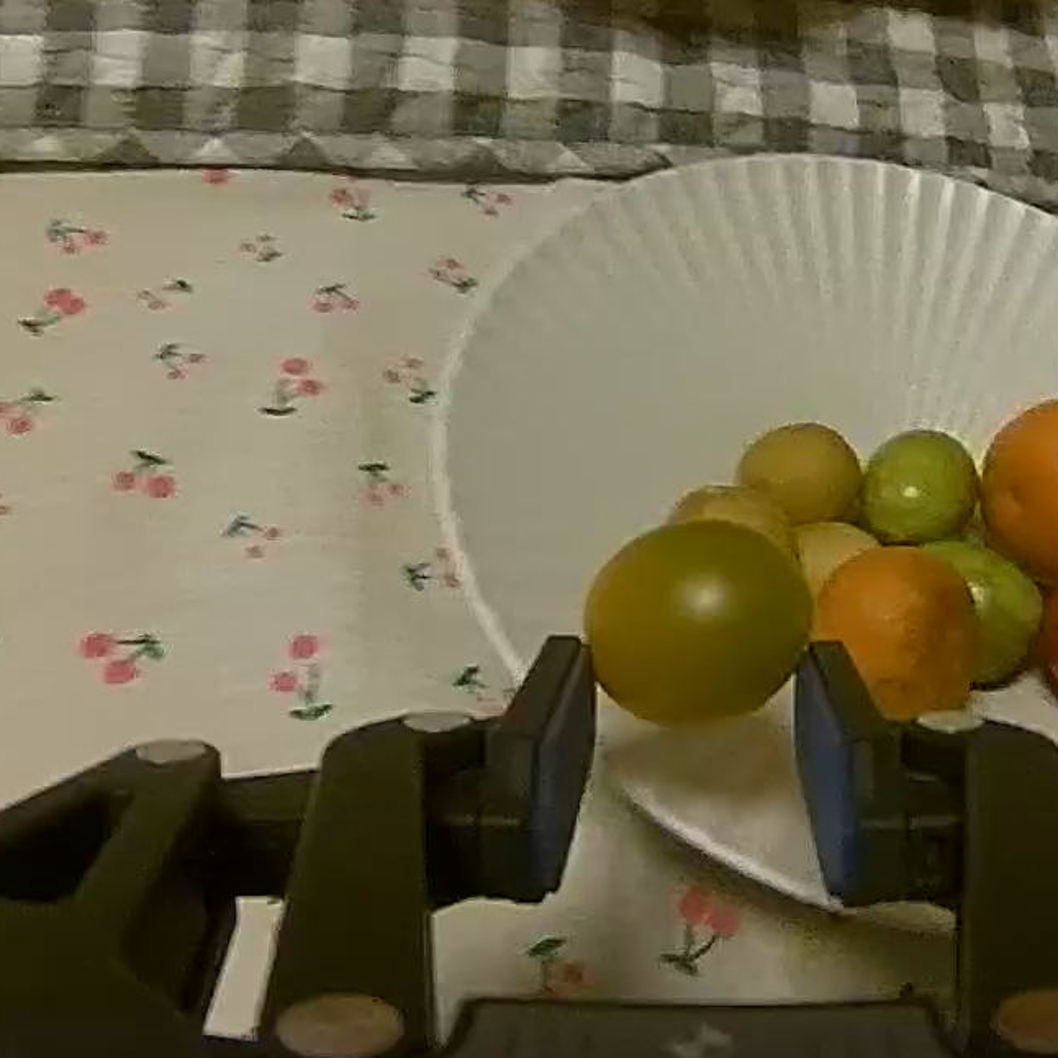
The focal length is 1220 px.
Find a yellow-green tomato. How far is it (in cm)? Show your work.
Pixel: (698, 613)
Edge pixels: (585, 623), (809, 623)
Apparent size = 809 - 585 = 224 px
True size ≈ 2.9 cm
Distance = focal length × true size / apparent size = 1220 × 2.9 / 224 = 15.8 cm
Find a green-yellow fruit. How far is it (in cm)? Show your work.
Pixel: (798, 465)
Edge pixels: (761, 438), (853, 505)
Apparent size = √((853 - 761)² + (505 - 438)²) = 114 px
True size ≈ 2.6 cm
Distance = focal length × true size / apparent size = 1220 × 2.6 / 114 = 27.8 cm
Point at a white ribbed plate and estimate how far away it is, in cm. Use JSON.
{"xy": [698, 310], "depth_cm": 30.2}
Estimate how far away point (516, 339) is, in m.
0.267
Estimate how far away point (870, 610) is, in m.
0.224
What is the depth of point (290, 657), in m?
0.236
